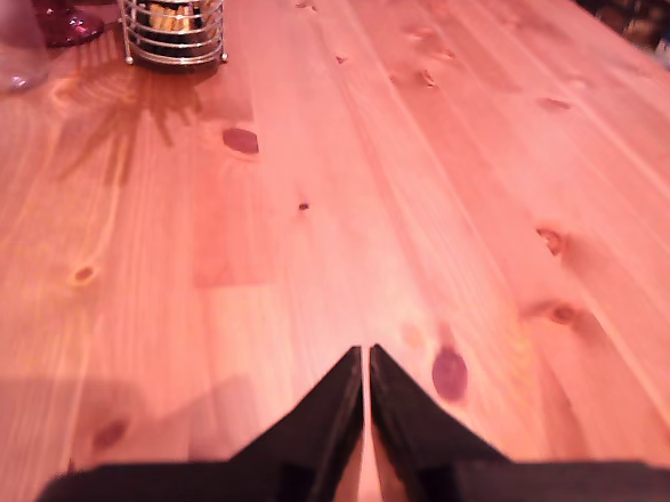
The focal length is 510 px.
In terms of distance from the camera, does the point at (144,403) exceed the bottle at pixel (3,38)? no
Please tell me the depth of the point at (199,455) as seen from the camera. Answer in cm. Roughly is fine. Looks like 22 cm.
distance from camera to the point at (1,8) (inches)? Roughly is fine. Somewhere near 15 in.
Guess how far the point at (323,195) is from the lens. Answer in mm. 362 mm.
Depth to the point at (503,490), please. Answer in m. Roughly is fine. Its depth is about 0.05 m.
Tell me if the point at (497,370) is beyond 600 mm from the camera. no
